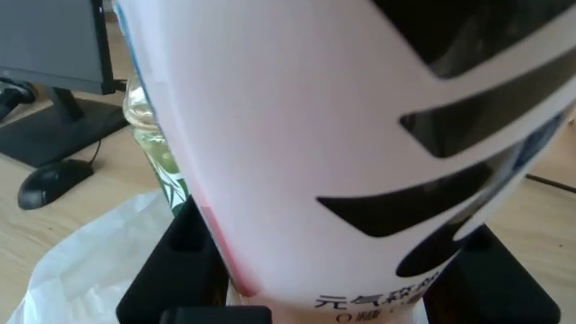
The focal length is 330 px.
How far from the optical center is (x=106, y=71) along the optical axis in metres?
0.388

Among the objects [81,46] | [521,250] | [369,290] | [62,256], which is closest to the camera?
[369,290]

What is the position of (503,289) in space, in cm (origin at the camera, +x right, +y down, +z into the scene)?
(4.7, 2.8, 6.9)

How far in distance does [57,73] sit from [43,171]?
0.128 m

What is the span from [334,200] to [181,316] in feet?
0.126

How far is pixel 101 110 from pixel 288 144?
61.9 cm

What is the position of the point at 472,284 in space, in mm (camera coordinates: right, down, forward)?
(41, 27, 71)

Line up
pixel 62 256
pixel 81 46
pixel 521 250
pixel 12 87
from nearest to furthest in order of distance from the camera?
pixel 62 256 < pixel 521 250 < pixel 81 46 < pixel 12 87

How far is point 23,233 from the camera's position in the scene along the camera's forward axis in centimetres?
34.9

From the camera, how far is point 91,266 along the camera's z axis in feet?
0.669

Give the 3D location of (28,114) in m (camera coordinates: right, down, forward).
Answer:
(-0.492, -0.090, 0.626)

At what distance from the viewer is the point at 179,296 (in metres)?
0.070

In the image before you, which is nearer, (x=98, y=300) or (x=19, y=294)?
(x=98, y=300)

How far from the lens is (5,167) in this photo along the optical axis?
1.542 ft

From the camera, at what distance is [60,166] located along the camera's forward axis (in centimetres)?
41.1

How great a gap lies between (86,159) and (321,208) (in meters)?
0.501

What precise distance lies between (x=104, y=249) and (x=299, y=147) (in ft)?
0.700

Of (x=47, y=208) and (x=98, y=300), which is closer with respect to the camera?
(x=98, y=300)

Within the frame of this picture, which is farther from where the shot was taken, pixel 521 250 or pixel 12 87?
pixel 12 87

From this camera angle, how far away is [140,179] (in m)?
0.402

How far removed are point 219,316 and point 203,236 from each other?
0.026 meters

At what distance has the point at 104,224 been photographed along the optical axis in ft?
0.698

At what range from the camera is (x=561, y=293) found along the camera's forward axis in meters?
0.225
